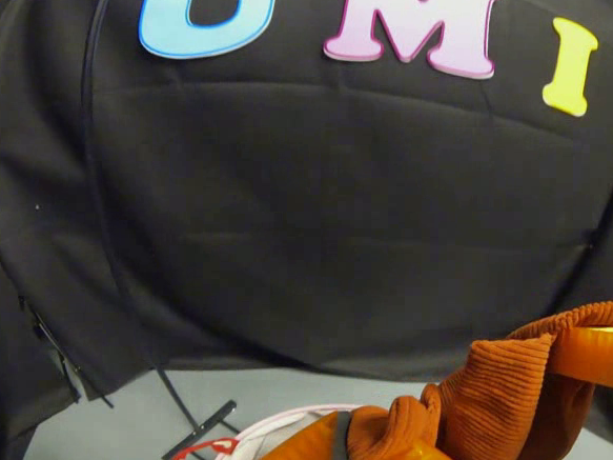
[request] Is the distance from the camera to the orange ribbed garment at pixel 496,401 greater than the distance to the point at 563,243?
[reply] no
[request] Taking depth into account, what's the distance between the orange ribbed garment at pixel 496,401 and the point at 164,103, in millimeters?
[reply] About 696 millimetres, straight-line.
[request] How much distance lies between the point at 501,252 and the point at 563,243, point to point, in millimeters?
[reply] Best guess: 222 millimetres.
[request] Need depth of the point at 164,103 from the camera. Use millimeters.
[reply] Looks like 577 millimetres.
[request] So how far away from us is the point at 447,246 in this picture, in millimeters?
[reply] 674 millimetres from the camera.
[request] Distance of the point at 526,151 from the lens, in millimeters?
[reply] It's 582 millimetres away.
